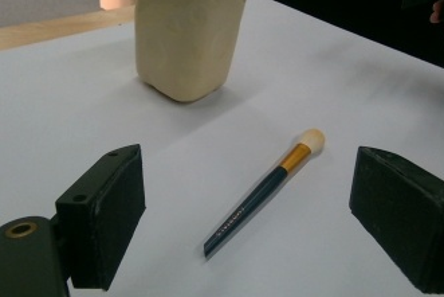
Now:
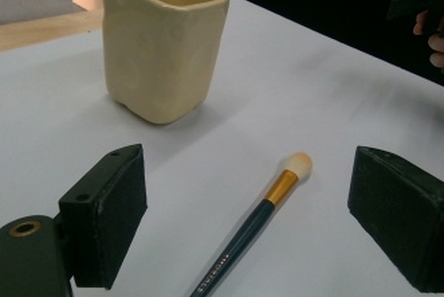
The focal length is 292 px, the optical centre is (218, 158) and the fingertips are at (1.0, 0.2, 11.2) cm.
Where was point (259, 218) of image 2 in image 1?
[273, 181]
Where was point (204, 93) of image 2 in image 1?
[224, 75]
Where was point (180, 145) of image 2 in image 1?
[201, 121]
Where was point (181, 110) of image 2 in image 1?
[203, 90]
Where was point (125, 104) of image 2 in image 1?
[153, 84]
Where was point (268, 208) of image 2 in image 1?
[281, 173]
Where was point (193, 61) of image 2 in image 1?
[215, 43]
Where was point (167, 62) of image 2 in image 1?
[191, 43]
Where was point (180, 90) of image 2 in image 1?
[202, 70]
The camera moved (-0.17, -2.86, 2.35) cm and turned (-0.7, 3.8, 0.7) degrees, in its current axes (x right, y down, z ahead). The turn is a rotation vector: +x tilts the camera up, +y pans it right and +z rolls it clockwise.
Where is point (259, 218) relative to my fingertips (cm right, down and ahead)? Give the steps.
Same point in image 1: (273, 181)
Lens distortion: small
With the camera's turn undone = (273, 181) rotated by (0.7, -3.8, -0.7) degrees = (253, 177)
Shift in y = 177 - 218 = -41 px
Pixels from centre = 177 - 158 = 19 px
Depth = (focal length · move down - pixels from centre · move ahead) / shift = (292 · (-2.86) - 19 · 2.35) / (-41) = (-835.12 - 44.65) / (-41) = -879.77 / (-41) = 21.5 cm
Right of the camera = (x - centre x) · depth / focal length = (259 - 218) · 21.5 / 292 = 3.0 cm
Down from the camera = (y - centre y) · depth / focal length = (218 - 158) · 21.5 / 292 = 4.4 cm
Offset = (right, down, depth) - fingertips = (3.0, 4.4, 21.5) - (1.0, 0.2, 11.2) = (2.0, 4.2, 10.3) cm
Would closing now pinch that exact spot? no
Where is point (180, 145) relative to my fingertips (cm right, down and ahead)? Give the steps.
Same point in image 1: (201, 121)
Lens distortion: small
With the camera's turn undone = (201, 121) rotated by (0.7, -3.8, -0.7) degrees = (181, 117)
Shift in y = 117 - 145 = -28 px
Pixels from centre = 117 - 158 = -41 px
Depth = (focal length · move down - pixels from centre · move ahead) / shift = (292 · (-2.86) - (-41) · 2.35) / (-28) = (-835.12 - (-96.35)) / (-28) = -738.77 / (-28) = 26.4 cm
Right of the camera = (x - centre x) · depth / focal length = (180 - 218) · 26.4 / 292 = -3.4 cm
Down from the camera = (y - centre y) · depth / focal length = (145 - 158) · 26.4 / 292 = -1.2 cm
Offset = (right, down, depth) - fingertips = (-3.4, -1.2, 26.4) - (1.0, 0.2, 11.2) = (-4.4, -1.4, 15.2) cm
Would closing now pinch that exact spot? no
